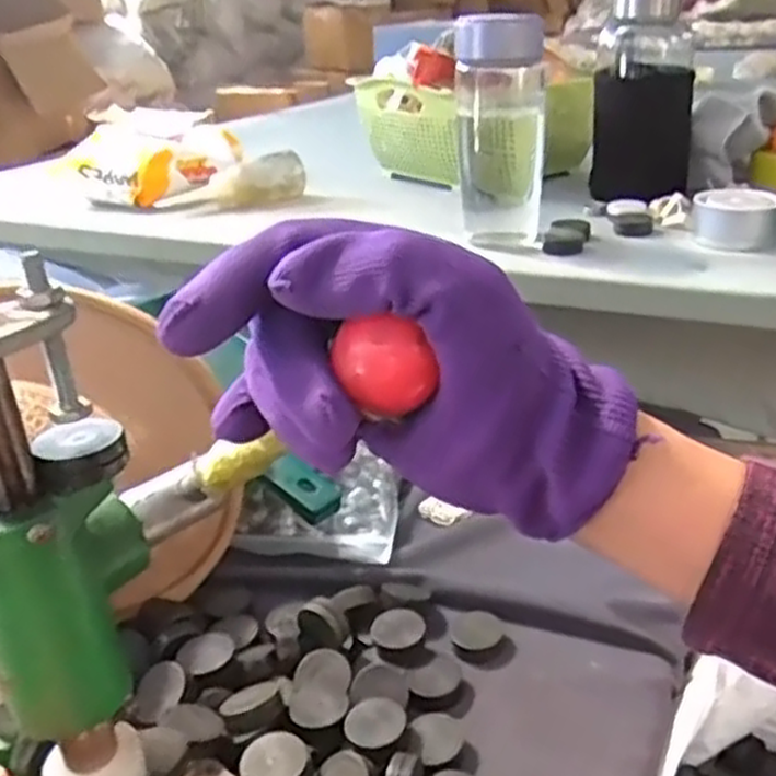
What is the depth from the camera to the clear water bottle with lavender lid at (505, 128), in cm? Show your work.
Opposite edges: (499, 13), (499, 243)
Actual size across the view ≈ 18.7 cm
Size in pixels = 243 − 13 = 230 px
Focal length ≈ 840 px
Distance from the camera = focal length × actual size ÷ size in pixels = 840 × 18.7 ÷ 230 = 68.3 cm
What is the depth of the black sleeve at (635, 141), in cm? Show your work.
Opposite edges: (641, 65), (641, 200)
Actual size across the view ≈ 13.2 cm
Size in pixels = 200 − 65 = 135 px
Distance from the camera = focal length × actual size ÷ size in pixels = 840 × 13.2 ÷ 135 = 82.1 cm
